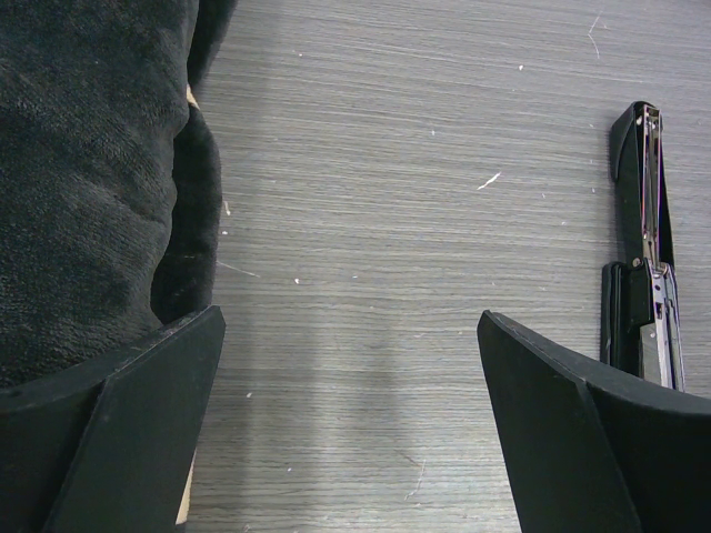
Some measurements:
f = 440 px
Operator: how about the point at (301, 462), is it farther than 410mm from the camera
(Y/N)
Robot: N
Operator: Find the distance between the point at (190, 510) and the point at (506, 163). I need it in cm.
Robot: 30.2cm
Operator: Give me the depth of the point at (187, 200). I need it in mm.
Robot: 259mm
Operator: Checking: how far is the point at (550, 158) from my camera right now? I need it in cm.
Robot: 33.5cm
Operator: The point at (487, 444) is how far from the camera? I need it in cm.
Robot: 25.1cm
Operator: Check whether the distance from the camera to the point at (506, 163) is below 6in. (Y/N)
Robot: N
